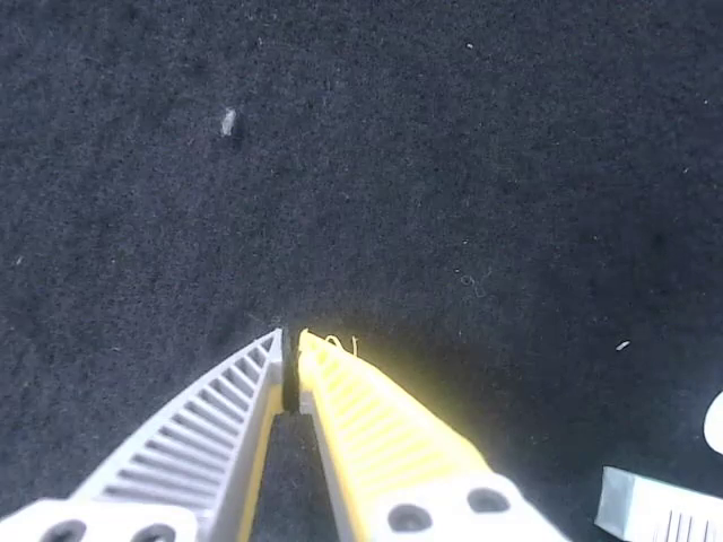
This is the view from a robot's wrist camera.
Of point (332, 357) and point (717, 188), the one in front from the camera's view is point (332, 357).
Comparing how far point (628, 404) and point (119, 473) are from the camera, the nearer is point (119, 473).
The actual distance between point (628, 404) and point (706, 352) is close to 0.03 metres.
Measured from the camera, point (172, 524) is 0.07 metres away.
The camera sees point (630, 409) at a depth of 0.16 metres.
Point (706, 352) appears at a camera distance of 0.16 metres.
